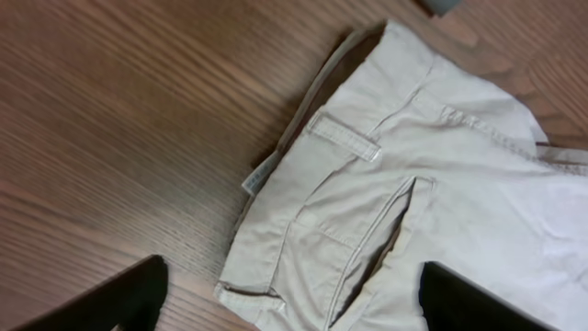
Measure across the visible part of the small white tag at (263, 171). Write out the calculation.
Real size ≈ 3.9 cm
Edges: (247, 191), (280, 152)
Apparent size = √((280 - 247)² + (191 - 152)²) = 51 px
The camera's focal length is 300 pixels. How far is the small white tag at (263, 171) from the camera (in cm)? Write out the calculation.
Depth = focal length × real size / apparent size = 300 × 3.9 / 51 = 22.9 cm
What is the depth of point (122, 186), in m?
0.226
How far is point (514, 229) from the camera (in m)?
0.267
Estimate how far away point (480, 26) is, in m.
0.221
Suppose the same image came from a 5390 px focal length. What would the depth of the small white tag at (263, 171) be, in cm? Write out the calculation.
Depth = focal length × real size / apparent size = 5390 × 3.9 / 51 = 412.2 cm
